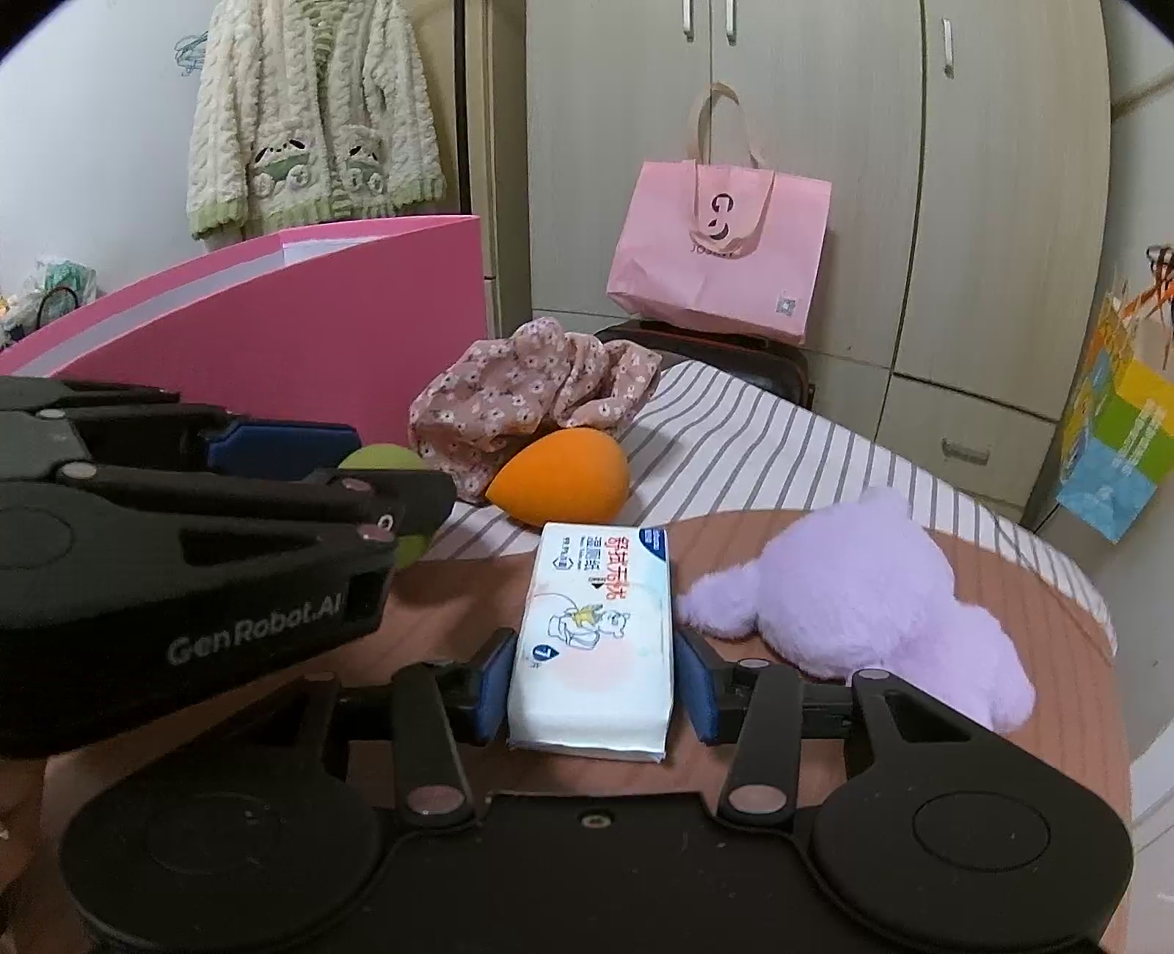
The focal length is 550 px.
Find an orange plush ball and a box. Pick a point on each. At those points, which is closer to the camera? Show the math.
Orange plush ball: at (572, 475), depth ≈ 20.0 cm
Box: at (593, 664), depth ≈ 13.5 cm
Comparison: 13.5 < 20.0
Answer: box
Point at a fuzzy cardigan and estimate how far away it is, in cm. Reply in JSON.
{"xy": [312, 111], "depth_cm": 72.8}
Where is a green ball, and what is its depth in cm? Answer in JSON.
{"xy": [376, 452], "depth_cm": 16.2}
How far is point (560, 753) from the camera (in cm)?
13.0
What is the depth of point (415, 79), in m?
0.829
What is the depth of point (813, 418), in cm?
29.8
